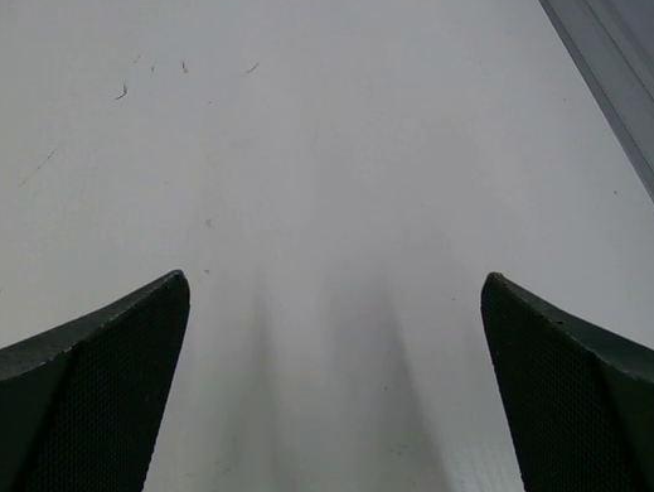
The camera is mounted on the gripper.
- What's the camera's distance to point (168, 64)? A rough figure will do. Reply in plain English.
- Seen from the camera, point (168, 64) lies at a depth of 33 centimetres.
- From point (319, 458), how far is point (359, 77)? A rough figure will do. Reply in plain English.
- distance from point (319, 458) to point (359, 77) is roughly 23 centimetres
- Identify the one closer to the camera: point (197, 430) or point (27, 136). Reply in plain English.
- Checking point (197, 430) against point (27, 136), the one with less depth is point (197, 430).
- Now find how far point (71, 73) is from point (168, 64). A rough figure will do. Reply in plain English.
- As the crow flies, point (168, 64) to point (71, 73) is 6 centimetres.
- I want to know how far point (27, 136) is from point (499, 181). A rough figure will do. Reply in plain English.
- The distance from point (27, 136) to point (499, 181) is 29 centimetres.
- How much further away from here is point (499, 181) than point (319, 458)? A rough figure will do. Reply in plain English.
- From the viewpoint, point (499, 181) is farther than point (319, 458) by approximately 7 centimetres.
